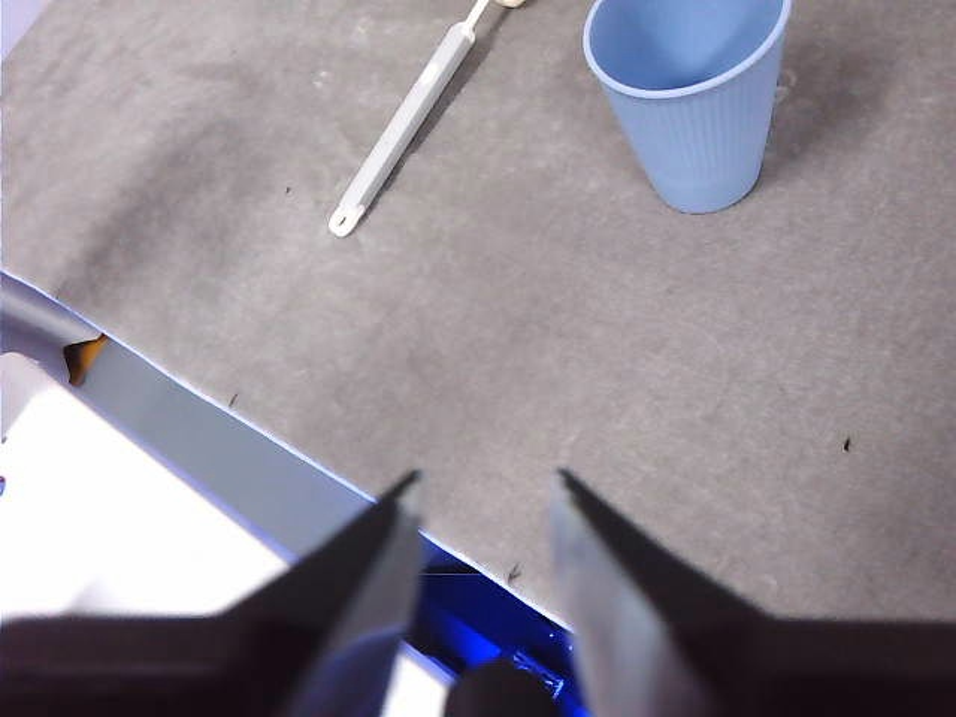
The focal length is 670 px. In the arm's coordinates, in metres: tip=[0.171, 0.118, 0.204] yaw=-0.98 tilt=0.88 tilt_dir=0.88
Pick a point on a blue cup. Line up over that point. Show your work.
Blue cup: pixel (684, 67)
Spot straight below the gripper: (629, 604)
Gap right in the image ≈ 0.057 m
Gap up in the image ≈ 0.251 m
Image right, in the arm's axes = (cos(yaw), sin(yaw)) = (cos(-0.98), sin(-0.98)) = (0.557, -0.830)
Image up, in the arm's axes = (-sin(yaw), cos(yaw)) = (0.830, 0.557)
Move = gap right × image right + gap up × image up = 0.057 × (0.557, -0.830) + 0.251 × (0.830, 0.557) = (0.240, 0.092) m
Target = tip + move = (0.171, 0.118) + (0.240, 0.092) = (0.411, 0.210) m
Distance to move = √(0.240² + 0.092²) = 0.257 m
Lined up before the move (within 0.02 m)? 0.257 ≥ 0.02, so no
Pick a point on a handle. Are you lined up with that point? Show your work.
Handle: pixel (453, 48)
Spot straight below the gripper: (629, 604)
Gap right in the image ≈ -0.086 m
Gap up in the image ≈ 0.359 m
Image right, in the arm's axes = (cos(yaw), sin(yaw)) = (cos(-0.98), sin(-0.98)) = (0.557, -0.830)
Image up, in the arm's axes = (-sin(yaw), cos(yaw)) = (0.830, 0.557)
Move = gap right × image right + gap up × image up = -0.086 × (0.557, -0.830) + 0.359 × (0.830, 0.557) = (0.250, 0.271) m
Target = tip + move = (0.171, 0.118) + (0.250, 0.271) = (0.421, 0.389) m
Distance to move = √(0.250² + 0.271²) = 0.369 m
Lined up (within 0.02 m)? 0.369 ≥ 0.02, so no
